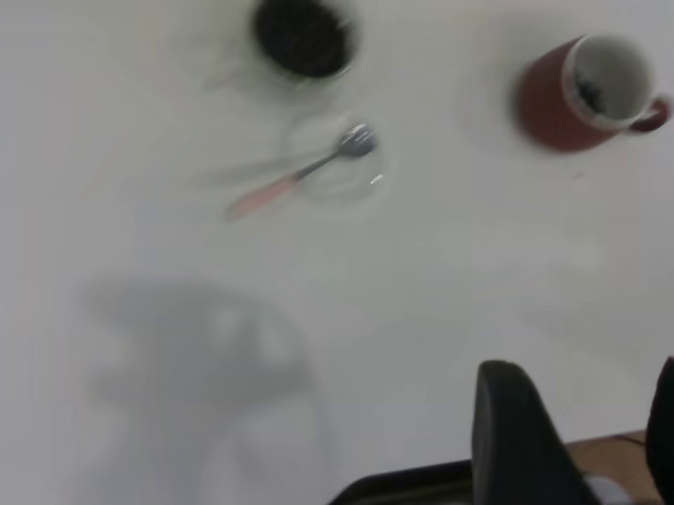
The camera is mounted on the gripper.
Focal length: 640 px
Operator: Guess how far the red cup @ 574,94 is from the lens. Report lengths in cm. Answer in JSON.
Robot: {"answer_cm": 50.9}
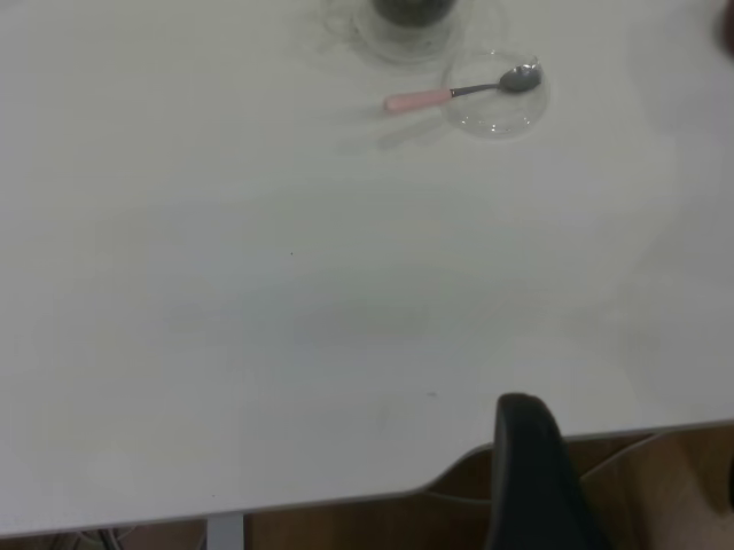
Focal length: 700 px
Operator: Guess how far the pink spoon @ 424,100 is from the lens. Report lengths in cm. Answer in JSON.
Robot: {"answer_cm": 57.9}
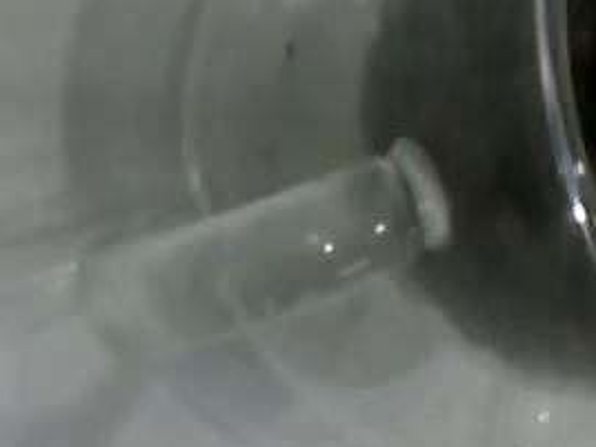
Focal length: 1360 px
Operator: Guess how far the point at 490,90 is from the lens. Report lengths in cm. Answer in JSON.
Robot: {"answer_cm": 16.4}
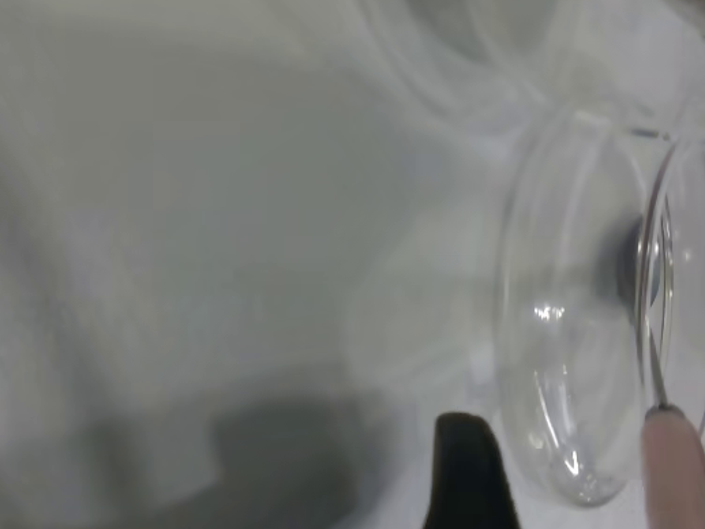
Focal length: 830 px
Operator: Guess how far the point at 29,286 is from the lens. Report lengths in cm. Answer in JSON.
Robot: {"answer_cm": 8.5}
